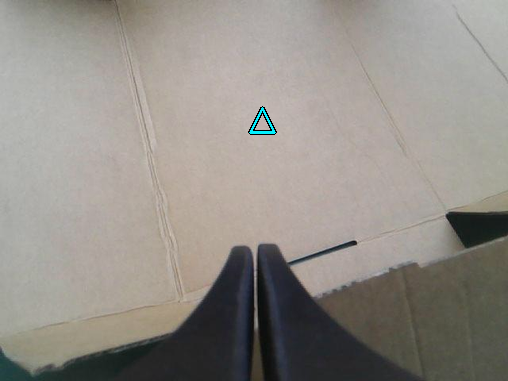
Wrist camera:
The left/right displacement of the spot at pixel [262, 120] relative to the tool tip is 0.010 metres to the right.
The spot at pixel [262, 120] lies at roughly 0.320 metres from the camera.
